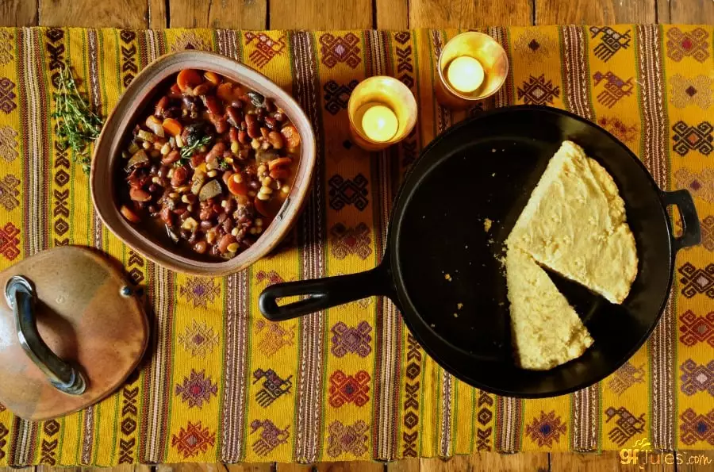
direct distance the fresh herb garnish at (74, 118)–the cornbread slice at (579, 225) (mm): 506
distance camera to the glass votive candle holder at (470, 69) (mm): 691
the spot at pixel (700, 143) depth (from camera) (mm): 719
camera-to-fresh herb garnish at (74, 118) distance (mm): 692
